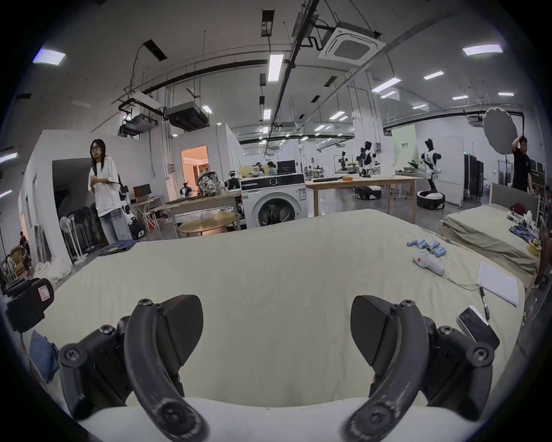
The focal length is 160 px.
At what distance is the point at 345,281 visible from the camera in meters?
0.425

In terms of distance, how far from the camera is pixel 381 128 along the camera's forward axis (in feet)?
16.762

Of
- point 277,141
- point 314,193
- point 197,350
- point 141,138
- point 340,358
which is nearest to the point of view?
point 340,358

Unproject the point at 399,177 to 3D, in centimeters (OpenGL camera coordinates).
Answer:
(162.5, 57.9, -171.0)

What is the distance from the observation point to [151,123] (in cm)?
391.2

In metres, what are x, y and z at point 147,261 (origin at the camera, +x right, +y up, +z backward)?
(-0.646, -0.204, -0.639)

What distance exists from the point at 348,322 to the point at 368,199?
4332 mm

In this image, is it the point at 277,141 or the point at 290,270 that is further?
the point at 277,141

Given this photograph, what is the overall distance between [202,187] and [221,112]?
738.6 cm

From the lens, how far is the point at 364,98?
188.47 inches

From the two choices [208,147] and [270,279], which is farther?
[208,147]

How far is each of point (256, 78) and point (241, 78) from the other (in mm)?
666

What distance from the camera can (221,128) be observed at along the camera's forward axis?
5.490 metres

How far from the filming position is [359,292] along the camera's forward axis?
372 mm

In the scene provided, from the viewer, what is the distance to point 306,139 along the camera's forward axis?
736.4 cm

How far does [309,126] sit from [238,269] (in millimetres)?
8633

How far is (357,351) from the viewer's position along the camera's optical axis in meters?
0.220

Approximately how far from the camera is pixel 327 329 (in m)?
0.290

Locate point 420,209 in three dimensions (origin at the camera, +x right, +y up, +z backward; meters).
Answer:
(3.230, 0.270, -2.722)

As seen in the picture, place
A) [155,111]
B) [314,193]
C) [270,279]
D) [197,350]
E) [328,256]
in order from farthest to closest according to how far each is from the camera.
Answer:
[155,111] > [314,193] > [328,256] > [270,279] > [197,350]

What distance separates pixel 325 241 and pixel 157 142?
667.8 cm

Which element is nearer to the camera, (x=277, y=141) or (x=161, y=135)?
(x=161, y=135)

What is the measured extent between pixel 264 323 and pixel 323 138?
8436 mm
